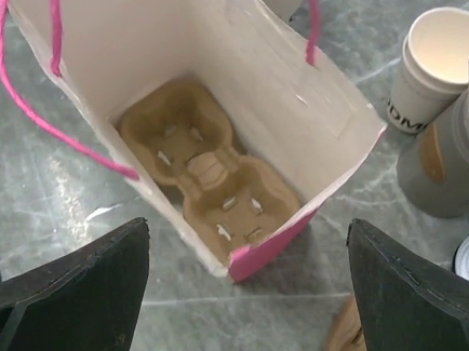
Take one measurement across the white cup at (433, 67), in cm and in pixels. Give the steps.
Actual span ~ 14.2 cm
Edge pixels: (405, 132), (459, 8)
Span in pixels = sqrt((459 - 405)**2 + (132 - 8)**2) = 135 px
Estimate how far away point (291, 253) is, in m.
0.46
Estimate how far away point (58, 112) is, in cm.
49.3
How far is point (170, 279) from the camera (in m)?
0.45
